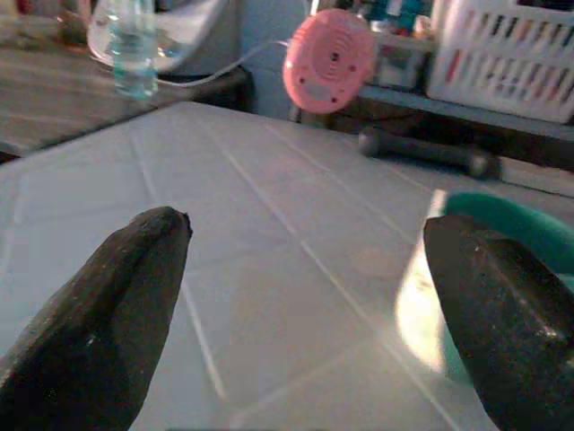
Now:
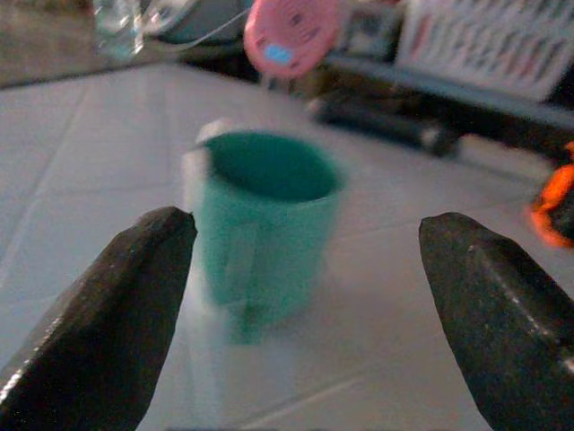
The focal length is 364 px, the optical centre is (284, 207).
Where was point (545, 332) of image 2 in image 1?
on the gripper
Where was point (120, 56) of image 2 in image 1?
[140, 99]
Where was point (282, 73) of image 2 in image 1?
[320, 108]
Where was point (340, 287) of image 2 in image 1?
hidden
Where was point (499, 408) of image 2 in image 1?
on the gripper
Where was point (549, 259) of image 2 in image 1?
out of view
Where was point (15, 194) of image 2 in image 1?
hidden
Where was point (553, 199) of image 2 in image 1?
out of view
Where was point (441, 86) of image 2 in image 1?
[473, 114]
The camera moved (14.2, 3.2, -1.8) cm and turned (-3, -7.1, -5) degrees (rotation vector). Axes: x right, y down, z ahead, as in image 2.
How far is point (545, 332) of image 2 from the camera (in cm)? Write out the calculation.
Match in image 1: it moves with the camera, so can't triangulate
Depth ≈ 5.7 cm
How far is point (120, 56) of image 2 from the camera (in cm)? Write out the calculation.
Match in image 1: (140, 99)
Lens distortion: small
Without the rotation = (140, 99) rotated by (3, 7.1, 5) degrees = (198, 72)
Shift in x = 198 - 120 = 78 px
Pixels from centre = 198 - 284 = -86 px
Depth = (focal length · move right - pixels from centre · move ahead) / shift = (364 · 14.2 - (-86) · (-1.8)) / 78 = (5168.8 - 154.8) / 78 = 5014 / 78 = 64.3 cm
